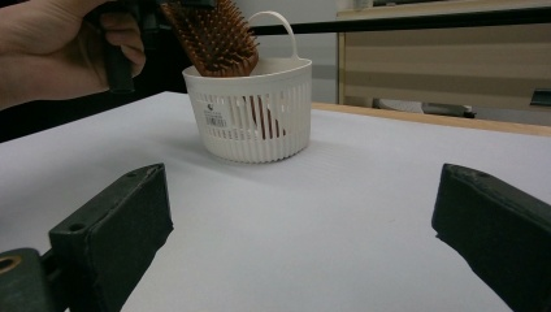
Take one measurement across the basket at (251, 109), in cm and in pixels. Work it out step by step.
Real span ≈ 14.1 cm
Edges: (192, 107), (311, 74)
Span in pixels = sqrt((311 - 192)^2 + (107 - 74)^2) = 123 px
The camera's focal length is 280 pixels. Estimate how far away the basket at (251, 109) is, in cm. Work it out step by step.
Distance = focal length * real span / span in pixels = 280 * 14.1 / 123 = 32.1 cm
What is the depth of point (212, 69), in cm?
33.1
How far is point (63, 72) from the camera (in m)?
0.268
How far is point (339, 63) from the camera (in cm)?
147.7
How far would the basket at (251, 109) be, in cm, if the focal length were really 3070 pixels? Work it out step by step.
Distance = focal length * real span / span in pixels = 3070 * 14.1 / 123 = 351.9 cm
